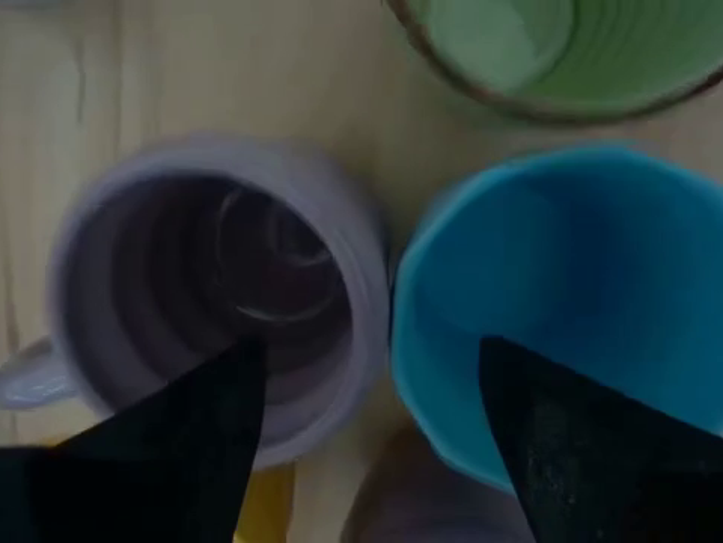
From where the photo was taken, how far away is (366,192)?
20.5cm

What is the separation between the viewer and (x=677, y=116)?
9.12 inches

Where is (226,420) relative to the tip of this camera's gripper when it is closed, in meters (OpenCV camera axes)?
(-0.026, 0.003, -0.034)

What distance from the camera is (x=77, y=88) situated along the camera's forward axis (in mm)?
239

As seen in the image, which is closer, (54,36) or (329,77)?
(329,77)

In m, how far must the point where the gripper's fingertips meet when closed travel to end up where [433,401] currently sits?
0.023

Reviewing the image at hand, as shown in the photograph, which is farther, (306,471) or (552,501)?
(306,471)

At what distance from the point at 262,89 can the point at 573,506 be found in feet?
0.602

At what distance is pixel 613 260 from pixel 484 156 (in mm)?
64

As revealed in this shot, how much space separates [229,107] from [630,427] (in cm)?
18.8

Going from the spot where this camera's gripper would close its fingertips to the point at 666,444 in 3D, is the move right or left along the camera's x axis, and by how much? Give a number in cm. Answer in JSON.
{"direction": "right", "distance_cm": 3.4}

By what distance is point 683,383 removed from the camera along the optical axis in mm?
133

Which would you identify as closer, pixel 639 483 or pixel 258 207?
pixel 639 483

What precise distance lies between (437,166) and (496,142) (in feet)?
0.082

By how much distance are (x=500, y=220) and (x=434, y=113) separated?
0.051m

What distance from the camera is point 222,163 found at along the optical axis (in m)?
0.101

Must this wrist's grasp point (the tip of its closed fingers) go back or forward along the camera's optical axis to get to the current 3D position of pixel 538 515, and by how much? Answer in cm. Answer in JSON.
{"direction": "back", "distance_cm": 2.5}

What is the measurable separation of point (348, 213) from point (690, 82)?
0.073 metres

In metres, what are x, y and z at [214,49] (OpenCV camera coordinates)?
(-0.061, -0.092, 0.199)

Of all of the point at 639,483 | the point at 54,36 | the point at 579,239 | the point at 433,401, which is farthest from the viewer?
the point at 54,36

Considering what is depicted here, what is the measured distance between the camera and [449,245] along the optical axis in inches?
8.10

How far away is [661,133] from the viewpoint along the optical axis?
0.766 feet

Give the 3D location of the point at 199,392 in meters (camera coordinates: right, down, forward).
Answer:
(-0.025, 0.019, 0.074)

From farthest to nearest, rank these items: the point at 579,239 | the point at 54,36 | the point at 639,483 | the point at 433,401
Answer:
the point at 54,36 → the point at 579,239 → the point at 433,401 → the point at 639,483

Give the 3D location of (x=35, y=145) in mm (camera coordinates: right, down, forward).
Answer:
(-171, -66, 246)

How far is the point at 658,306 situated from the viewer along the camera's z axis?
0.484 ft

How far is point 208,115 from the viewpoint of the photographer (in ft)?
0.671
